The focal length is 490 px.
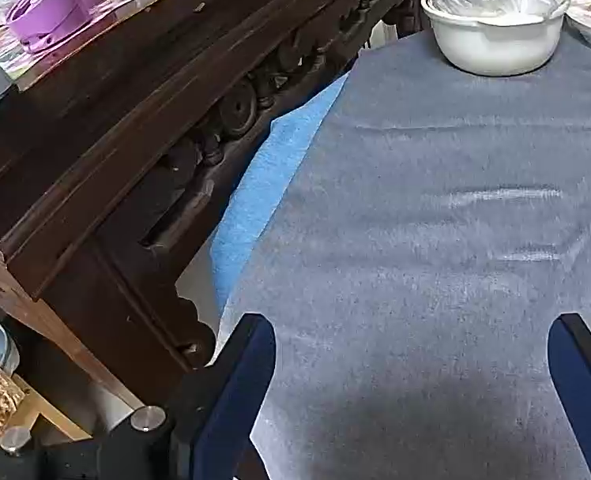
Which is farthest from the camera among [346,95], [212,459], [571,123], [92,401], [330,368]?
[92,401]

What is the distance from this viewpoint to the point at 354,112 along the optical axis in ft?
1.701

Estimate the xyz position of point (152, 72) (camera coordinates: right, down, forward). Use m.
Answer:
(-0.120, -0.129, 0.362)

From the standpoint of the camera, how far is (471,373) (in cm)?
27.1

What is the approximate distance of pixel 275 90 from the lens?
1.777ft

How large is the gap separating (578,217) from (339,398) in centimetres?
22.5

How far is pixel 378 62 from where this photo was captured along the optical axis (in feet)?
1.960

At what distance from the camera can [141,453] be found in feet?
0.251

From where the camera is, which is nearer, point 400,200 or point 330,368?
point 330,368

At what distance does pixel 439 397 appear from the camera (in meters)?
0.267

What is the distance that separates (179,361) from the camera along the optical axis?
0.439 metres

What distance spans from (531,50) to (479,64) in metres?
0.064

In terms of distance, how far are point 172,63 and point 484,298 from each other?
1.008ft

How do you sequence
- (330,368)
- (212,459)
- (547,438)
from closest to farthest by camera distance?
(212,459) → (547,438) → (330,368)

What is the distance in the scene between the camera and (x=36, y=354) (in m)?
1.293

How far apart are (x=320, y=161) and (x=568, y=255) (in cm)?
24.9

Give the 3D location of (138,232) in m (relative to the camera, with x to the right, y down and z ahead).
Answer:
(-0.130, -0.004, 0.385)

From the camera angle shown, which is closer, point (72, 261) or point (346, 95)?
point (72, 261)

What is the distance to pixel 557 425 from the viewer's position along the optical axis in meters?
0.229

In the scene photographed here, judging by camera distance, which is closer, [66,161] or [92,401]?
[66,161]

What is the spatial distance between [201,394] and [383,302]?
250 mm

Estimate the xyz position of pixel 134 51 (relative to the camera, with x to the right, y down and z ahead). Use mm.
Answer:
(-129, -138, 339)

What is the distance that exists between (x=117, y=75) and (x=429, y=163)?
10.94 inches
